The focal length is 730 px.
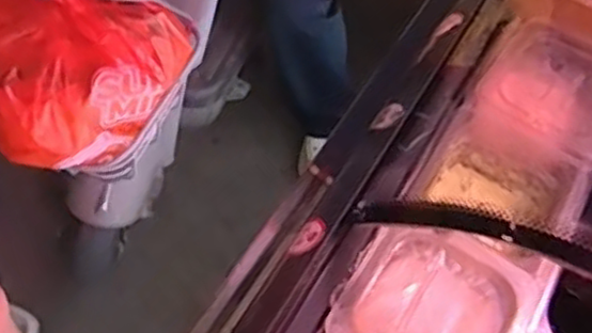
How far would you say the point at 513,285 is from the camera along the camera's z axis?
2.403ft

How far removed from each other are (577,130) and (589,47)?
0.127 m

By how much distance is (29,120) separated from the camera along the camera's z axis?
3.155 ft

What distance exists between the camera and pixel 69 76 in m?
0.969

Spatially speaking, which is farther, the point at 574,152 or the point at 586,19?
the point at 586,19

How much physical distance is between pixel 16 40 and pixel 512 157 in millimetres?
664

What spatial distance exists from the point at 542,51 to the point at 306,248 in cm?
42.9

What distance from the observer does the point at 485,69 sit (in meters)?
0.912

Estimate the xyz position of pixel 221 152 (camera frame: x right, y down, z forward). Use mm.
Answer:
(-196, -38, 1879)

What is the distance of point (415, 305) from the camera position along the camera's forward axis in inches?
28.64

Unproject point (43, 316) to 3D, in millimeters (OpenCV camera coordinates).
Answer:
(-551, 326, 1558)

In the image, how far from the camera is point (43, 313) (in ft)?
5.143

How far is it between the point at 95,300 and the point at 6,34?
0.858 m

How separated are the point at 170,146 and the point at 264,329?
816mm

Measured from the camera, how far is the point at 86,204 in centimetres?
133.0

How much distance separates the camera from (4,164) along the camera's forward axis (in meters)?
1.561

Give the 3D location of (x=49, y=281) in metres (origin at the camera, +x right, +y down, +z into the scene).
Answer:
(-0.553, 0.257, 1.601)

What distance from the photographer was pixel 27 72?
95.6 centimetres

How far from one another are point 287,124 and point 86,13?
0.921 meters
